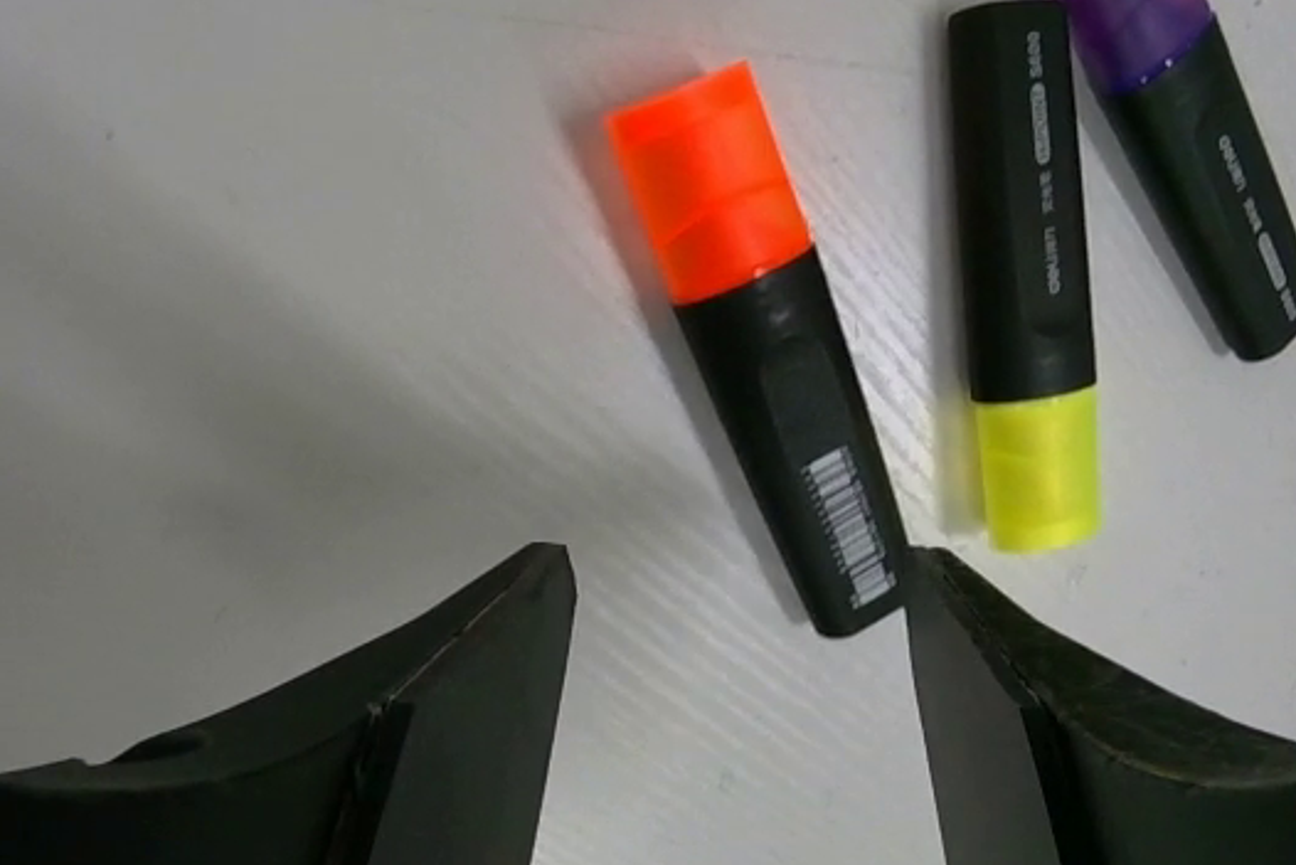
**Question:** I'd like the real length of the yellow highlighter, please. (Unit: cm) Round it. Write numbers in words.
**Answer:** Ten centimetres

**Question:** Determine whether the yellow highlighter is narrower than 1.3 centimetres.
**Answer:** No

